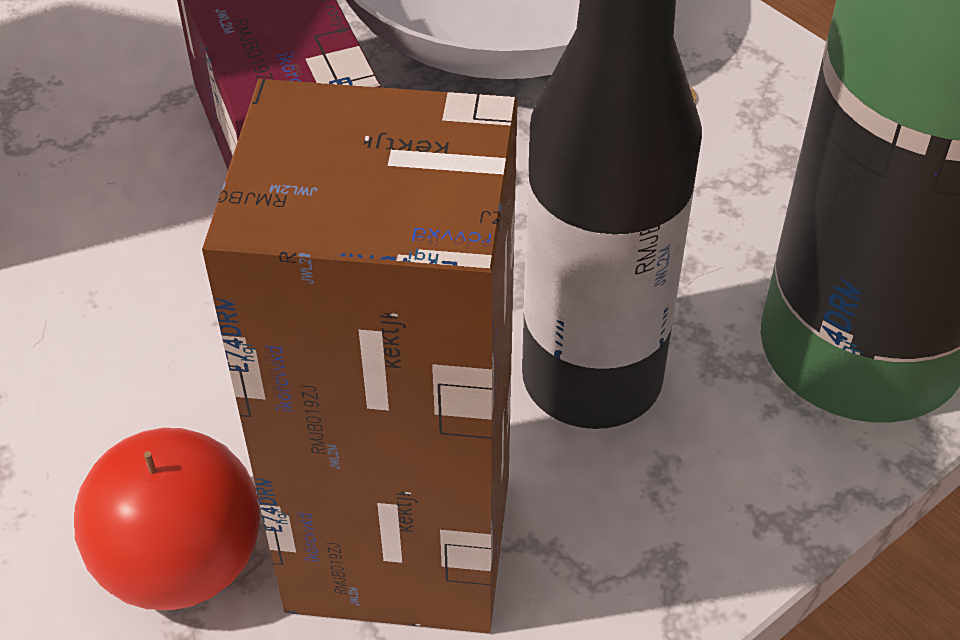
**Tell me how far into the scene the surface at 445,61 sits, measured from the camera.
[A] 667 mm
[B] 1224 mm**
A

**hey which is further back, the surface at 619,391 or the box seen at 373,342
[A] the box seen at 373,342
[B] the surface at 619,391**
B

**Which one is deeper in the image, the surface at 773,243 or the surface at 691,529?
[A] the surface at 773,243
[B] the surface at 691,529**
A

